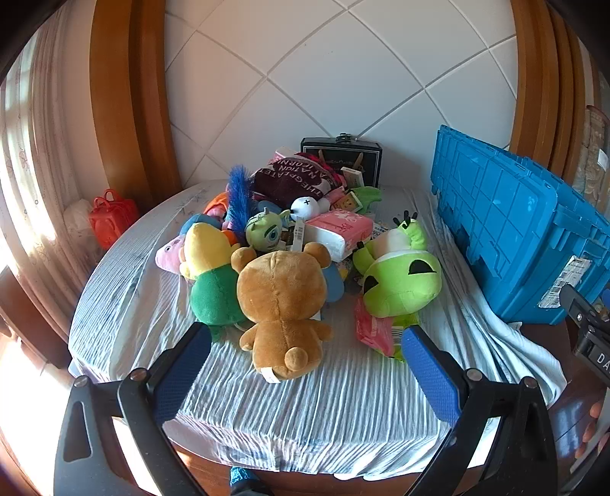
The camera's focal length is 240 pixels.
| deeper object, the black case at (341, 153) vs the yellow-and-green plush at (210, 275) | the black case |
| farther one between the one-eyed green plush at (265, 231) and the red bag at (111, 216) | the red bag |
| the cloth-covered round table at (267, 397) depth estimate | 0.28 m |
| the spot at (331, 294) depth value | 0.36 m |
| farther of the brown teddy bear at (280, 305) and the pink tissue pack at (339, 229) | the pink tissue pack |
